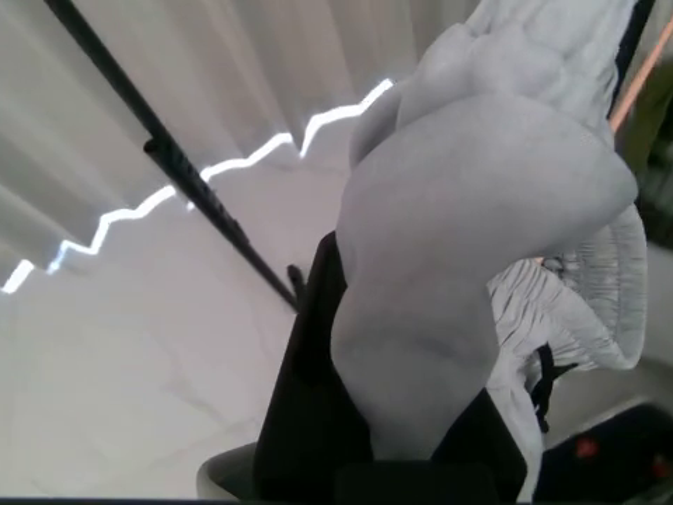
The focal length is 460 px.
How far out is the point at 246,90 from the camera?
1.318 m

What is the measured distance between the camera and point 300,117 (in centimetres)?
144.2

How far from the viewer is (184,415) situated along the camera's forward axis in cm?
116.7

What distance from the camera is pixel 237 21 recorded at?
1134mm

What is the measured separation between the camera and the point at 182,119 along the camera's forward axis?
132.1 cm

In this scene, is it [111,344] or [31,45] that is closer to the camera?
[31,45]

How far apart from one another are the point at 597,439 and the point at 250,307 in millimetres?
859

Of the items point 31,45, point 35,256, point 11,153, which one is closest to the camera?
point 31,45

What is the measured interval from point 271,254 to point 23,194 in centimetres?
72.9

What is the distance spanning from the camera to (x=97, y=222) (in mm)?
1477

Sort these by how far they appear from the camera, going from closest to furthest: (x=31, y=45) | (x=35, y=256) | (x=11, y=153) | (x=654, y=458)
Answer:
(x=654, y=458), (x=31, y=45), (x=11, y=153), (x=35, y=256)

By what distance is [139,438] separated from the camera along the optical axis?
116.4 centimetres

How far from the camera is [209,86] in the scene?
1262mm

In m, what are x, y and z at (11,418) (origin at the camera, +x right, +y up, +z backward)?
(-0.935, -0.479, -1.263)

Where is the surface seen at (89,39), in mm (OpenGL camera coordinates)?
(-257, 221, -461)

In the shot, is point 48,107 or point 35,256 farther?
point 35,256

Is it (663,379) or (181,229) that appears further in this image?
(181,229)

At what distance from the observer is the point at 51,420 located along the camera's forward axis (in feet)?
4.061

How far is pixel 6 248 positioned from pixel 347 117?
3.799ft

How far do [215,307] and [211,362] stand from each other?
158 mm

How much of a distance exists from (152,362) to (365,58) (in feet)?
3.558

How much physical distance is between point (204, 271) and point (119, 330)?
0.303 metres

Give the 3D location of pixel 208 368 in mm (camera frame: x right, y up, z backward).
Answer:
(-346, -312, -1214)
